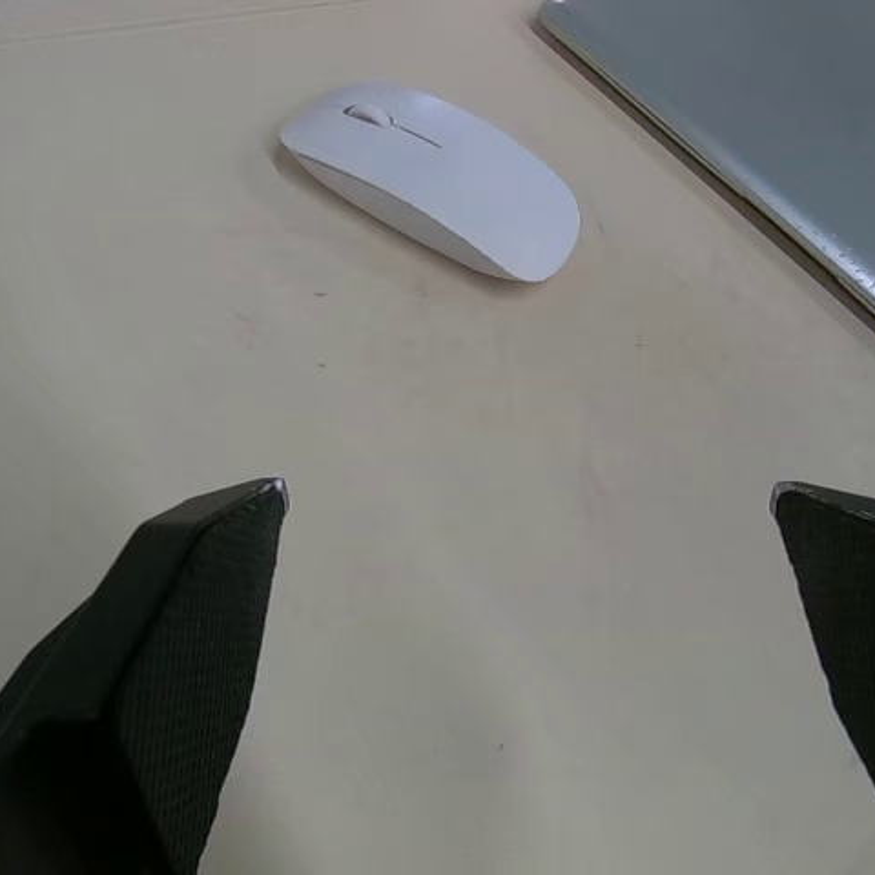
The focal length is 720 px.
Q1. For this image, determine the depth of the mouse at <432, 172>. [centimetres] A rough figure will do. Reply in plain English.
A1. Along the camera's viewing axis, the mouse at <432, 172> is 25 centimetres out.

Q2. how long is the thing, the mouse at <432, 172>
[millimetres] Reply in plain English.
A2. The length of the mouse at <432, 172> is about 110 millimetres.

